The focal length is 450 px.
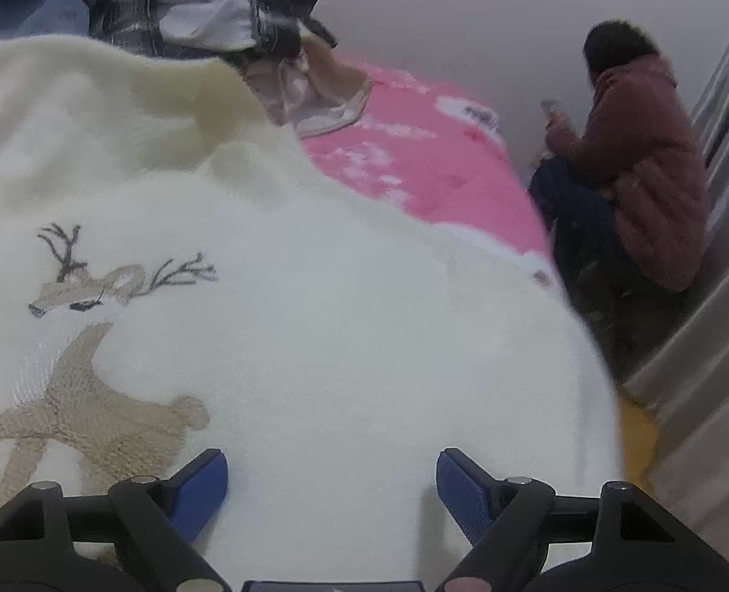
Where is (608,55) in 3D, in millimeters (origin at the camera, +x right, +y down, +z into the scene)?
(648, -651, 966)

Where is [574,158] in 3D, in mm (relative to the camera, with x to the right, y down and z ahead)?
(569, -382, 1115)

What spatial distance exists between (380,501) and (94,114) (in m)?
0.264

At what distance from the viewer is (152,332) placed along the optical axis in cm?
16.9

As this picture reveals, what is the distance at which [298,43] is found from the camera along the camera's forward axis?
1.157ft

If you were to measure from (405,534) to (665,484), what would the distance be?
3.804 feet

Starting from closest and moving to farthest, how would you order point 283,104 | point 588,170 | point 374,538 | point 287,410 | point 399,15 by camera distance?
point 374,538, point 287,410, point 283,104, point 588,170, point 399,15

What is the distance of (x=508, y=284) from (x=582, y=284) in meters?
1.295

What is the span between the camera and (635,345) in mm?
1238

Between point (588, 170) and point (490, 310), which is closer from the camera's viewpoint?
point (490, 310)

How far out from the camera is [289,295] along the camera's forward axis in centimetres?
21.1

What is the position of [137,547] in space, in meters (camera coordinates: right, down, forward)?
(-0.037, 0.040, 0.060)

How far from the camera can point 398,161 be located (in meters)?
0.440

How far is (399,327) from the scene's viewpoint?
0.215 metres

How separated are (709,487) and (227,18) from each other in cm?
122.3

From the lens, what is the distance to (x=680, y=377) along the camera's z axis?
1.095 meters

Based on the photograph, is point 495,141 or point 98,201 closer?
point 98,201

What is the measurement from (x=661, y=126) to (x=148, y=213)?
112.3 cm

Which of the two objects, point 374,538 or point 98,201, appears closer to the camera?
point 374,538

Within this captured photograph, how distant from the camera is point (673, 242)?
3.062 ft

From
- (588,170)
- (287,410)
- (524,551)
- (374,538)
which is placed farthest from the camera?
(588,170)

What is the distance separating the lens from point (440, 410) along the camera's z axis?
181mm

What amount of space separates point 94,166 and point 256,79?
0.557 feet
